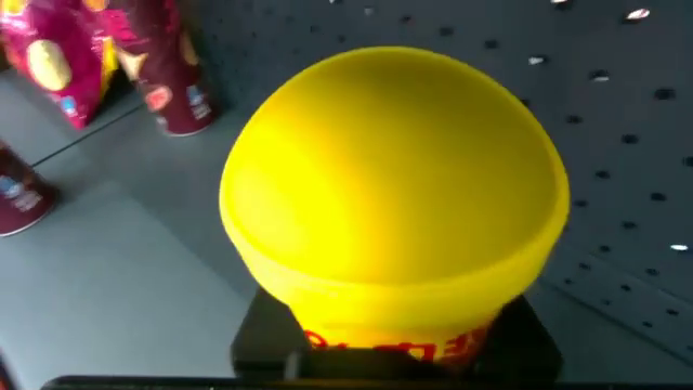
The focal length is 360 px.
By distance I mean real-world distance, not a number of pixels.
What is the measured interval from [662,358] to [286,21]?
36.3cm

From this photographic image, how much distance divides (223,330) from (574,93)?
265mm

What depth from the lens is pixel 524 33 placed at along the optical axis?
182 millimetres

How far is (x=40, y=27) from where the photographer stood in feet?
1.266

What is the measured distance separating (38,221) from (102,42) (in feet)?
0.719

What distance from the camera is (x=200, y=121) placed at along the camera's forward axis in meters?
0.390

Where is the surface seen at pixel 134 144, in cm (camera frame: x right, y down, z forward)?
(-23.2, -5.7, 38.8)

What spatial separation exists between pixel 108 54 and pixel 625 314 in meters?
0.557

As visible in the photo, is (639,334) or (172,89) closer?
(639,334)

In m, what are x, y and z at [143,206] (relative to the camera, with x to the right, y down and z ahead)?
(-0.192, 0.009, 0.335)

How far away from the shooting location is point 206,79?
0.379m

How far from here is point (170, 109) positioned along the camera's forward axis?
368mm

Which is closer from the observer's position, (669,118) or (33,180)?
(669,118)

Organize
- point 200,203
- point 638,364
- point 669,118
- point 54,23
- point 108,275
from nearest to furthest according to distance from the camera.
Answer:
point 669,118 → point 638,364 → point 108,275 → point 200,203 → point 54,23

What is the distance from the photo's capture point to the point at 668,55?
0.149 metres

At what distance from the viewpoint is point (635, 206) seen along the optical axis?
0.192 meters

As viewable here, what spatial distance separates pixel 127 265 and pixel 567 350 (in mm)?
339

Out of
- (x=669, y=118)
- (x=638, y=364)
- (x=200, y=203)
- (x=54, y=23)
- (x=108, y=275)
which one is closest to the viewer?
(x=669, y=118)

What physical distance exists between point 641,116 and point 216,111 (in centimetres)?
37.3

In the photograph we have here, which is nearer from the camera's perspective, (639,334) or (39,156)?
(639,334)

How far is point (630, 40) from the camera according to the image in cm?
15.4

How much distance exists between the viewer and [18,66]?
16.33 inches

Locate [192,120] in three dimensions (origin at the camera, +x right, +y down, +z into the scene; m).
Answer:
(-0.167, -0.081, 0.383)
